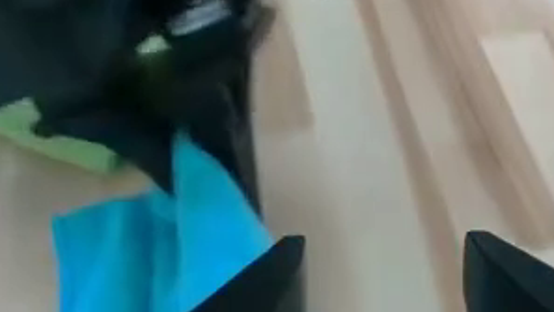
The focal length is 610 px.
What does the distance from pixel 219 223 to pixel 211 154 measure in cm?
2.4

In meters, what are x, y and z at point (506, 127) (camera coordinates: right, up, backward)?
(0.100, 0.012, -0.255)

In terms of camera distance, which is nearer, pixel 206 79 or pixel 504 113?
pixel 206 79

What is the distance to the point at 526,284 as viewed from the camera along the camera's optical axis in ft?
0.259

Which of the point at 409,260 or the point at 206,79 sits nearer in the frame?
the point at 206,79

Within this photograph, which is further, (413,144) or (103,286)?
(413,144)

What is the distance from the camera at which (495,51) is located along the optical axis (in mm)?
281

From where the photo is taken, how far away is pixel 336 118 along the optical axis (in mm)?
264

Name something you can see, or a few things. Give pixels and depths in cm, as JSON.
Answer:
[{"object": "blue cloth", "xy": [161, 279], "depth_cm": 22.2}]

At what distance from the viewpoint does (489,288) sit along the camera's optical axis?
0.291 ft

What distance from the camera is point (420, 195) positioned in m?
0.239

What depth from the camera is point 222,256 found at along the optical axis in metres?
0.207

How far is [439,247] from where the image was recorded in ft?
0.740

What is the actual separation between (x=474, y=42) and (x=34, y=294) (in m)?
0.220

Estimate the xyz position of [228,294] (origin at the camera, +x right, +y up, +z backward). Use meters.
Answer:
(-0.006, -0.018, -0.080)

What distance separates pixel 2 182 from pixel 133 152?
85 mm

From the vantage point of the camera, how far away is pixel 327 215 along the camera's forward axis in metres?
0.237

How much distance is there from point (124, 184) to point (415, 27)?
0.156 m
